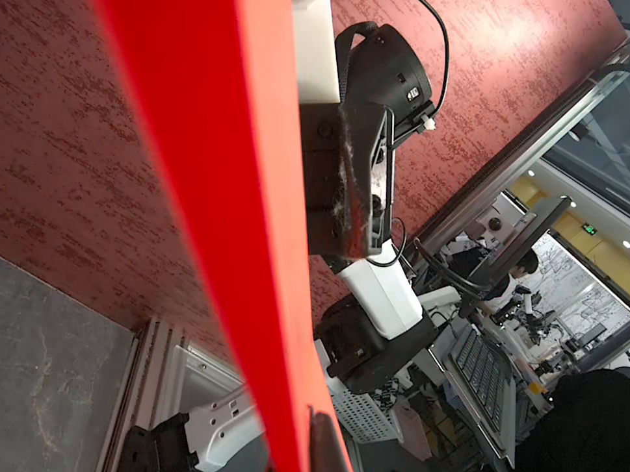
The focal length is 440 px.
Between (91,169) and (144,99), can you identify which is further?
(91,169)

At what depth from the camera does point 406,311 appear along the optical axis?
18.62 inches

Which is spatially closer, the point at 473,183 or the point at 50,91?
the point at 50,91

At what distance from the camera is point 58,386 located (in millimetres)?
641

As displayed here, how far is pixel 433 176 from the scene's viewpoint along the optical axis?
791 mm

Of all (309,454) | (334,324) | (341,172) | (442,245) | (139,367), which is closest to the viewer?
(309,454)

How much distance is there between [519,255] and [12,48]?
788 millimetres

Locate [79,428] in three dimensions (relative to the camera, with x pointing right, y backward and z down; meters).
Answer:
(-0.326, -0.627, 0.246)

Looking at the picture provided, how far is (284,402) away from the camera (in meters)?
0.06

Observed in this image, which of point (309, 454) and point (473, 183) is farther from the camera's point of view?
point (473, 183)

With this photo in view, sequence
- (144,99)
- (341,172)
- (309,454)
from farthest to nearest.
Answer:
1. (341,172)
2. (309,454)
3. (144,99)

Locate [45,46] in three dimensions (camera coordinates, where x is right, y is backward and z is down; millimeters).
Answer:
(-387, -598, -256)

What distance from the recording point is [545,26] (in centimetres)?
68.0

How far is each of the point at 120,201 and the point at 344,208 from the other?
62.4cm

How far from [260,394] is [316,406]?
3.0 cm

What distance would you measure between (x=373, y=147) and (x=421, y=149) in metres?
0.60

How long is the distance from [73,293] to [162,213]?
22.8 centimetres

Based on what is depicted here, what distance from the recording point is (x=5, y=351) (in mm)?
612

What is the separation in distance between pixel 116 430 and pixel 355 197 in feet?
2.07

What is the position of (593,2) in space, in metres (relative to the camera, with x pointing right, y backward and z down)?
(0.442, -0.669, -0.349)

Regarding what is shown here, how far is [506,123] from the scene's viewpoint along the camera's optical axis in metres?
0.76

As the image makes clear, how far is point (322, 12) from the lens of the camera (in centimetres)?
18.6

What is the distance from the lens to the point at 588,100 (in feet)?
2.38
